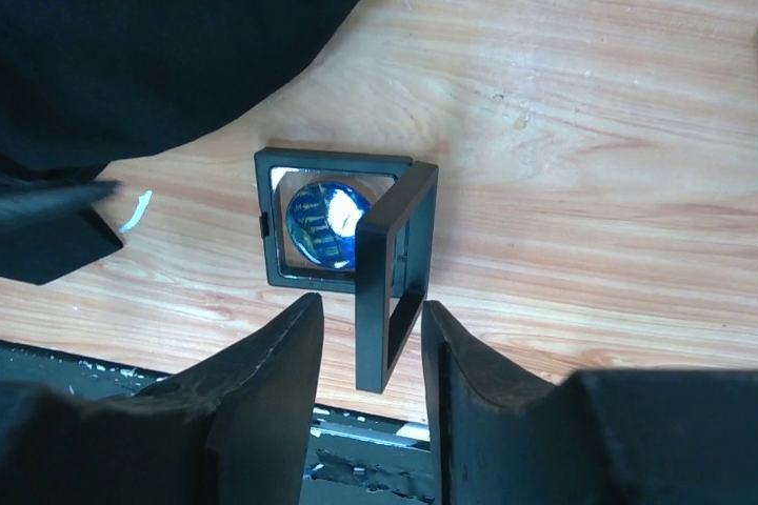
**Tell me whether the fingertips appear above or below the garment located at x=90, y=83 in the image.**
below

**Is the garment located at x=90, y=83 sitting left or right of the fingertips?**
left

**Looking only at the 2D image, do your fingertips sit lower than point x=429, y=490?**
no

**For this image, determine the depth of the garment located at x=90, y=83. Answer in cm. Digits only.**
17.7

